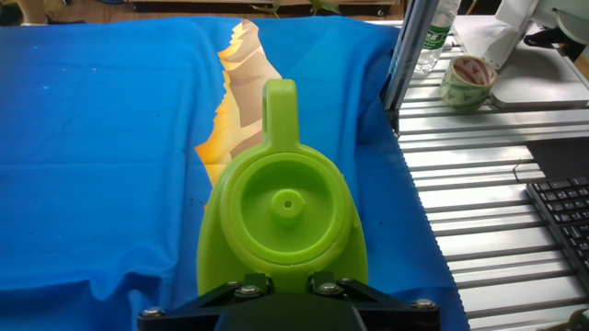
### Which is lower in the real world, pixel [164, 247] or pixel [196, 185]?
pixel [196, 185]

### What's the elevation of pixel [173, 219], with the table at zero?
about 2.0 cm

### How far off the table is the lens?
about 53.0 cm

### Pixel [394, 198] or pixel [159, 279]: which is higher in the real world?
pixel [159, 279]

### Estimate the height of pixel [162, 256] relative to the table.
about 3.3 cm

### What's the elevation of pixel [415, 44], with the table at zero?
about 17.3 cm

